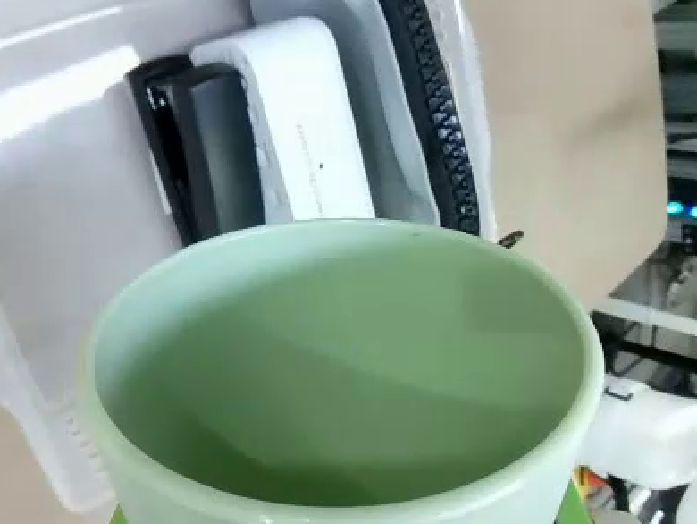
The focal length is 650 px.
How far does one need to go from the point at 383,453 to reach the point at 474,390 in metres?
0.03

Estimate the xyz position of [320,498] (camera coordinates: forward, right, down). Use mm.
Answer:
(136, -6, 52)

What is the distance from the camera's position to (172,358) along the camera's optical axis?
110 millimetres

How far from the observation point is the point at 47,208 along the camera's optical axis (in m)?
0.29

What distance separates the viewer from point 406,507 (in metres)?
0.07

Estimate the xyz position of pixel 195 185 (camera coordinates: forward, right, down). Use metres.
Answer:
(0.296, -0.071, -0.036)

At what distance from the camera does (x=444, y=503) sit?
0.221 ft

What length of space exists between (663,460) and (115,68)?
65.3cm

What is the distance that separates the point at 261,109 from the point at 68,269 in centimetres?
12.7

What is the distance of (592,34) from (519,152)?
16.8cm

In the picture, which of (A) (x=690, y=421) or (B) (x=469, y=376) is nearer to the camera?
(B) (x=469, y=376)

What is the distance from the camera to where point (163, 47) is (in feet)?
1.04

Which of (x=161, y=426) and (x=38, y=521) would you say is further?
(x=38, y=521)

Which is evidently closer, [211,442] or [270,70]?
[211,442]

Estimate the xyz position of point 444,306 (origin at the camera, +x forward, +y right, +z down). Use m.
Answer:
(0.120, 0.018, 0.008)

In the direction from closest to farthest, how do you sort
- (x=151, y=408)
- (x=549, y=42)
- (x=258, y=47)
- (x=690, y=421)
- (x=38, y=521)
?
(x=151, y=408)
(x=258, y=47)
(x=38, y=521)
(x=549, y=42)
(x=690, y=421)

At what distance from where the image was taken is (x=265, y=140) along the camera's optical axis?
0.962 feet

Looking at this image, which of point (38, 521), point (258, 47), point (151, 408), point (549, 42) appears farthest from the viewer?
point (549, 42)

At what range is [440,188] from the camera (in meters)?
0.32

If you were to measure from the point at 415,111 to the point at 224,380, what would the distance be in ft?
0.70

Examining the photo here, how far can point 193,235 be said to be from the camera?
321 millimetres

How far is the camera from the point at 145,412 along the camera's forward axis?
10.2cm

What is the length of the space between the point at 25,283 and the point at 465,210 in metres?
0.22
